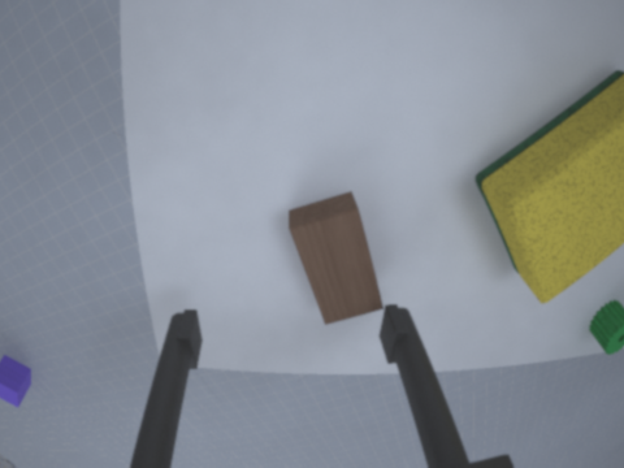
Estimate the distance that separates the cube at column 11, row 381 and the point at column 417, row 126. [millimetres] 282 mm
Estimate the distance that separates the gear at column 612, row 326 and the block at column 336, row 258. [millimetres] 198 mm
Estimate the distance that separates the point at column 200, row 464 and the sponge at column 583, row 182. [millimetres] 317 mm
